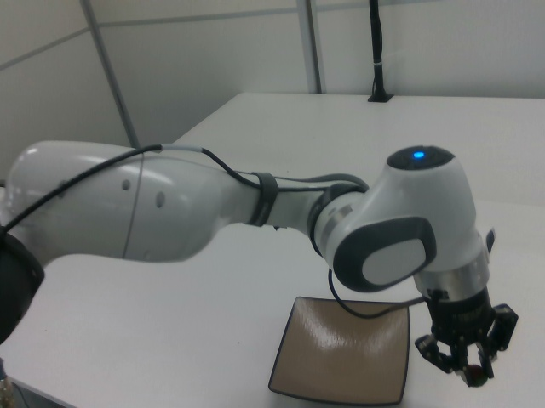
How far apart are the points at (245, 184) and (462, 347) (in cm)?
35.2
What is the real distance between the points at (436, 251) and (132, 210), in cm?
32.5
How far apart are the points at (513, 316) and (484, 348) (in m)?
0.055
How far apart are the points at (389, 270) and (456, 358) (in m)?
0.241
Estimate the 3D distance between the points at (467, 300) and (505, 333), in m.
0.110
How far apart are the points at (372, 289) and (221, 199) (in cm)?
19.0
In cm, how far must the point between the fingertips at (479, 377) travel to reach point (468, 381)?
2.6
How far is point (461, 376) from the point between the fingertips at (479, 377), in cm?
3.4
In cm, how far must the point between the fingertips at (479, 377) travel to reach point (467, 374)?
3.4
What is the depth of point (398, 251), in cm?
53.5
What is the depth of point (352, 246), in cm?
53.8
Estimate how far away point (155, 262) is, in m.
0.501
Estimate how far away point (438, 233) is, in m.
0.555
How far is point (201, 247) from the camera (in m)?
0.516
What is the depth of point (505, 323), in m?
0.669
